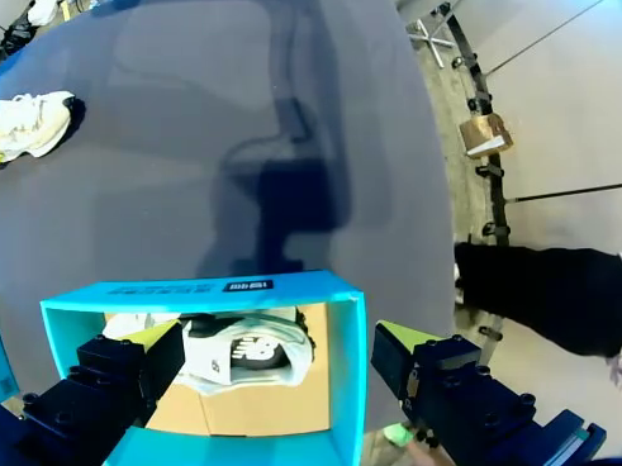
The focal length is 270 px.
[request] I need the actual distance from the point at (260, 12) to the point at (455, 209), not the on-screen one. (in centimetres) Roughly is fine.
[reply] 133 cm
[request] How far from the camera would you say the point at (237, 166) is? (in centimetres) Roughly is fine.
[reply] 36 cm
[request] Looking at this photo, what's the depth of the point at (260, 12)? (in centimetres) Roughly is fine.
[reply] 37 cm
